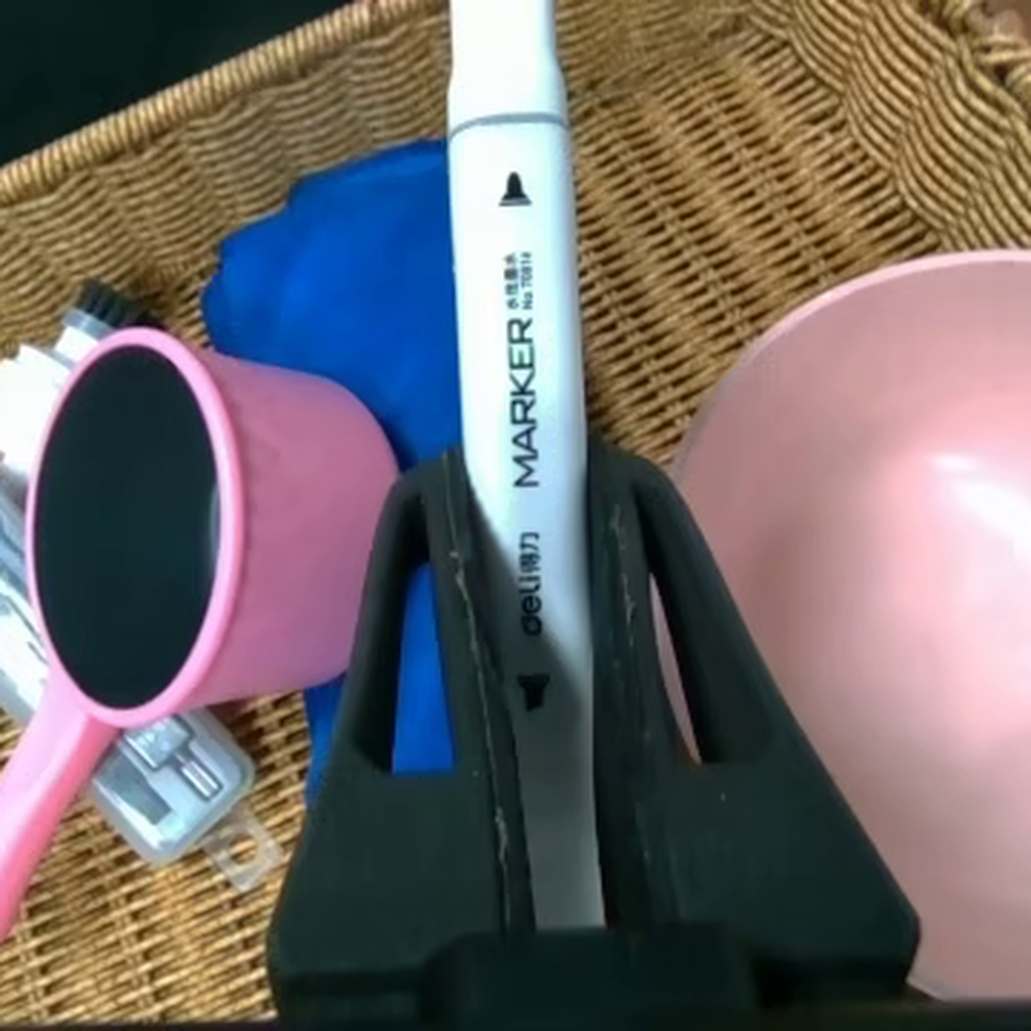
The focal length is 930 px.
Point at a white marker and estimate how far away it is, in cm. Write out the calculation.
Location: (511, 141)
Edges: (467, 466), (584, 460)
Apparent size = sqrt((584 - 467)^2 + (466 - 460)^2) = 117 px
Actual size ≈ 1.4 cm
Depth = focal length * actual size / apparent size = 930 * 1.4 / 117 = 11.1 cm
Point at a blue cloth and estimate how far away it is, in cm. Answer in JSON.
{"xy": [327, 299], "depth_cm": 25.2}
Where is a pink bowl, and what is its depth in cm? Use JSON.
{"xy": [1026, 473], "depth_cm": 22.3}
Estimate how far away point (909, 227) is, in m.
0.28
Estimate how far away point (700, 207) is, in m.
0.29
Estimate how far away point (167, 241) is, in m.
0.30
